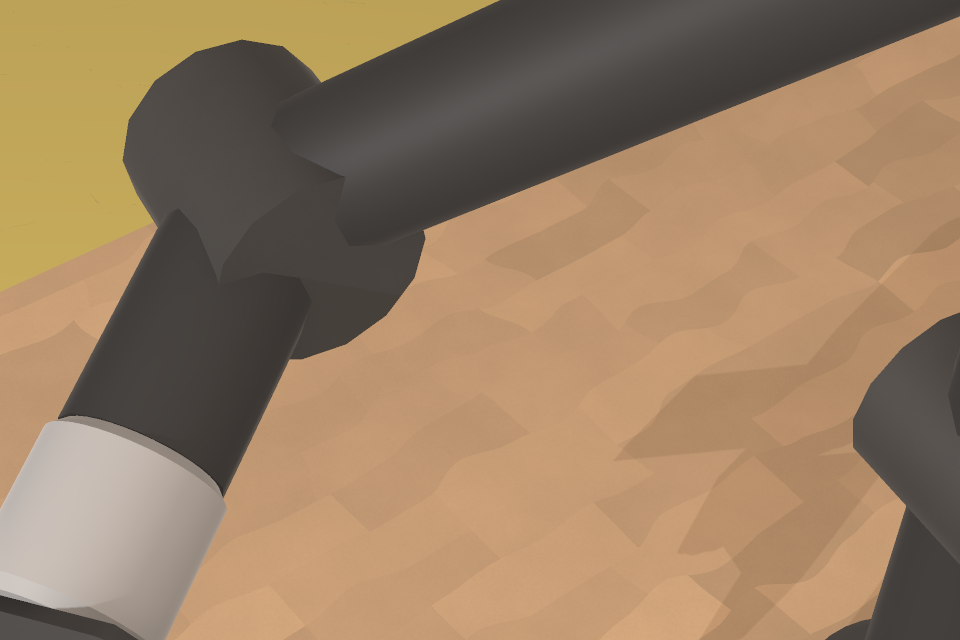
[request] From where this photo was taken, how far away is the surface at <915, 558>?
[reply] 18.0 inches.
[request] Camera-to-surface at <267, 356> range?
[reply] 15.9 inches.
[request] From where this photo was taken, how far away is the surface at <216, 545>?
[reply] 23.3 inches.
[request] Of the surface at <41, 505> and the surface at <329, 391>, which lies nearer to the camera?
[reply] The surface at <41, 505>.
